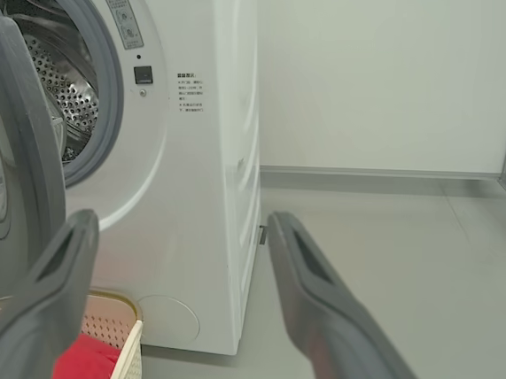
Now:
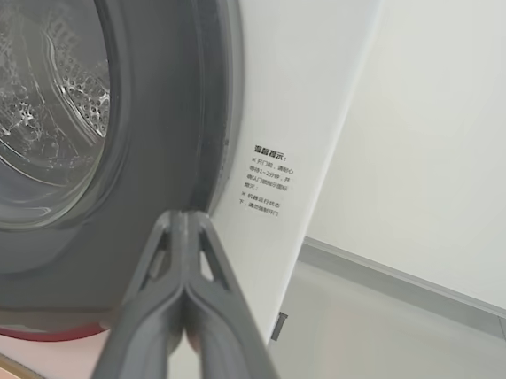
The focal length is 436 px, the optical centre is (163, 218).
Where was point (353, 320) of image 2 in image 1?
[321, 217]
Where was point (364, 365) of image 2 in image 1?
[335, 243]
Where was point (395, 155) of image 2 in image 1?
[311, 78]
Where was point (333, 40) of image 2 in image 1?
[193, 9]
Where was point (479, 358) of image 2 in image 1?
[426, 214]
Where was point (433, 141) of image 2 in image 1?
[335, 57]
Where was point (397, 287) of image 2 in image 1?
[353, 184]
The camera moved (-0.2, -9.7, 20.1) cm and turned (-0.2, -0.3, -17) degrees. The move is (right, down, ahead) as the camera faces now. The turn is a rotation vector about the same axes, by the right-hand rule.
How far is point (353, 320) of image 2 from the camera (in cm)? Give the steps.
Match in image 1: (321, 217)
Lens distortion: small
With the camera's turn undone = (321, 217) rotated by (0.2, 0.3, 17) degrees = (317, 262)
Parallax in y = 262 - 320 = -58 px
Pixels from centre = 262 - 218 = 44 px
Depth = (focal length * move down - pixels from centre * move ahead) / parallax = (436 * (-9.7) - 44 * 20.1) / (-58) = (-4229.2 - 884.4) / (-58) = -5113.6 / (-58) = 88.2 cm
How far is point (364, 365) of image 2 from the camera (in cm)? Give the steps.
Match in image 1: (335, 243)
Lens distortion: small
With the camera's turn undone = (335, 243) rotated by (0.2, 0.3, 17) degrees = (323, 291)
Parallax in y = 291 - 365 = -74 px
Pixels from centre = 291 - 218 = 73 px
Depth = (focal length * move down - pixels from centre * move ahead) / parallax = (436 * (-9.7) - 73 * 20.1) / (-74) = (-4229.2 - 1467.3) / (-74) = -5696.5 / (-74) = 77.0 cm
